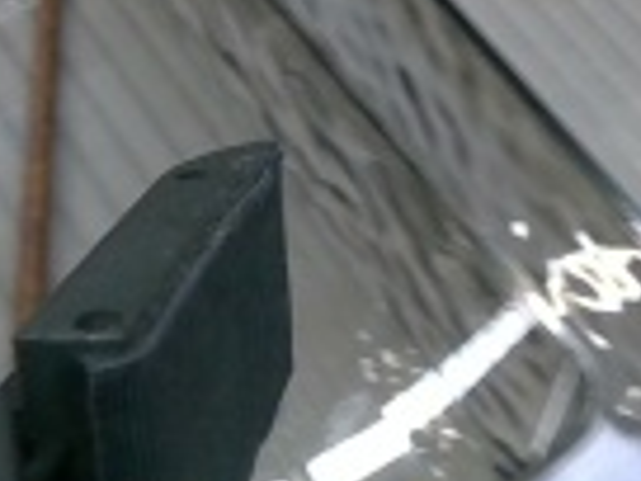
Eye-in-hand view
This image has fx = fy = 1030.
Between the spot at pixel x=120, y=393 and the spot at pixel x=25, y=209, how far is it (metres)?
Around 0.204 metres.
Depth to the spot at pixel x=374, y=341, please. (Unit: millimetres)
About 246 millimetres from the camera.
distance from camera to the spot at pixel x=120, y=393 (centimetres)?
Depth: 7.1 centimetres.
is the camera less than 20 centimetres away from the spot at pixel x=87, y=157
no
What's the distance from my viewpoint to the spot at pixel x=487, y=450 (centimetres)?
I'd estimate 23.1 centimetres.
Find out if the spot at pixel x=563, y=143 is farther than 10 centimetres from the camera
yes
